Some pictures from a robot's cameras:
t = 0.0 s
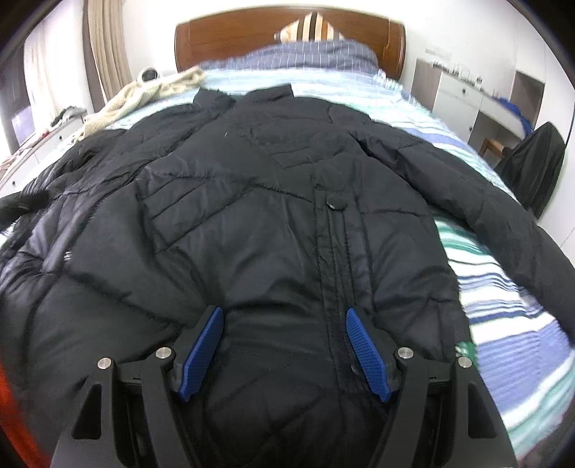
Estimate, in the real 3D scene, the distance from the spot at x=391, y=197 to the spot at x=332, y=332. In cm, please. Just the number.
11
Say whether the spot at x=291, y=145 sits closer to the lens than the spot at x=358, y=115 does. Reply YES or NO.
YES.
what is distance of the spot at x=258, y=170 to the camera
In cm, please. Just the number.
17
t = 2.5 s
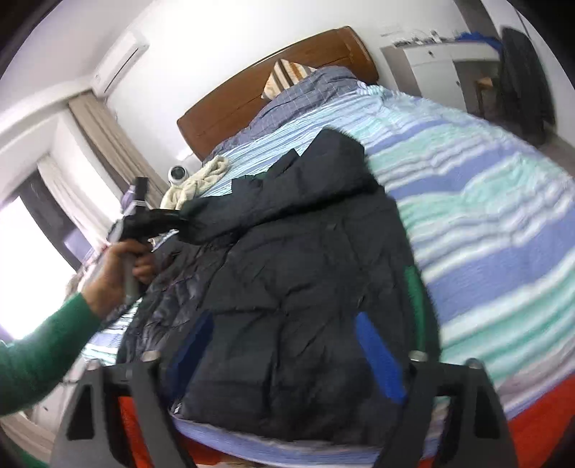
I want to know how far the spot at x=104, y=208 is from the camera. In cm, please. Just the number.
198
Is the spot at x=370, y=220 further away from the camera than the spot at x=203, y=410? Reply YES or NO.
YES.
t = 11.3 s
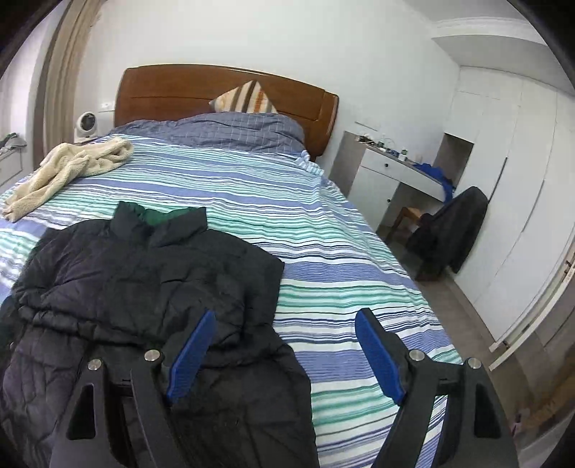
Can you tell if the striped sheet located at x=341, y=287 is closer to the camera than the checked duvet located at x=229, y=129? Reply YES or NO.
YES.
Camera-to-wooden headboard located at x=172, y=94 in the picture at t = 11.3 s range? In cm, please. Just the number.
123
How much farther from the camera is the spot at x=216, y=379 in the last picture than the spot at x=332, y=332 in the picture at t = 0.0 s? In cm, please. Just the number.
10
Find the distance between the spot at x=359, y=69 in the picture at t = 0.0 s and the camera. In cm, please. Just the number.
97
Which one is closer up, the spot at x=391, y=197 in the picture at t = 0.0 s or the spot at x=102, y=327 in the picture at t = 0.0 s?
spot at x=102, y=327 in the picture at t = 0.0 s
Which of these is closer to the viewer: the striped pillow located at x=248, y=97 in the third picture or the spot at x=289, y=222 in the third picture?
spot at x=289, y=222 in the third picture
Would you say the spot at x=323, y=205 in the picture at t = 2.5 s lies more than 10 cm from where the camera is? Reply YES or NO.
YES.
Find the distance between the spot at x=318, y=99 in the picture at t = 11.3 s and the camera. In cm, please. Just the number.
147
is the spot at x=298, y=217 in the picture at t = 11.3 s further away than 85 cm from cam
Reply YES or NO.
NO.
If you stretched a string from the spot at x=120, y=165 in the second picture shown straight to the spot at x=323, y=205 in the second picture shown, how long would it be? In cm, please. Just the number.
253
